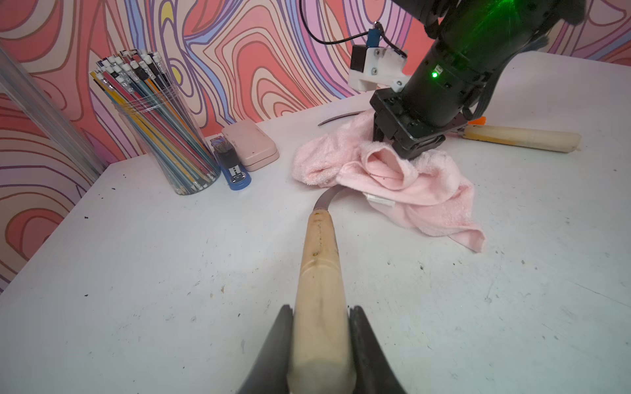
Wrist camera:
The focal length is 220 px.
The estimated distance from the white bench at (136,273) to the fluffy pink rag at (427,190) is 361 millimeters.
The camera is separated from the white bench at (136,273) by 277 millimeters.
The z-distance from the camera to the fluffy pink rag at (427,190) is 239 millimeters.
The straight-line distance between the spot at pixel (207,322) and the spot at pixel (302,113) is 449 millimeters.
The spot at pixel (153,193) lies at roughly 398 millimeters from the camera.
